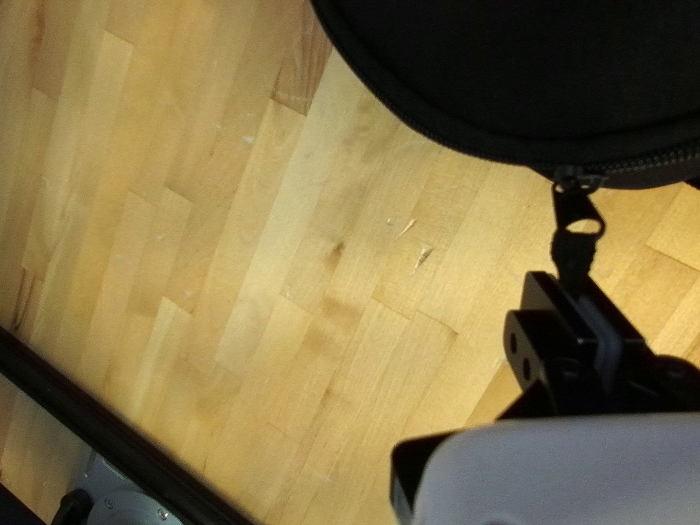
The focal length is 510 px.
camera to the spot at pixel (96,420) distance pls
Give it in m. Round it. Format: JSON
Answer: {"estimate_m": 0.40}
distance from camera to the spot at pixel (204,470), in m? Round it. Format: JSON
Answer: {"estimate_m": 0.38}
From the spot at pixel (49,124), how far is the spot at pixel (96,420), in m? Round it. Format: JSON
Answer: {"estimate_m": 0.23}
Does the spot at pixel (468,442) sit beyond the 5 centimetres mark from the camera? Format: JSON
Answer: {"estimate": true}
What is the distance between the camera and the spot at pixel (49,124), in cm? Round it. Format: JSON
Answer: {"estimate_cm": 39}
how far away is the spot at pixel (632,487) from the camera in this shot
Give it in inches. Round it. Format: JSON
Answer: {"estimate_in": 3}
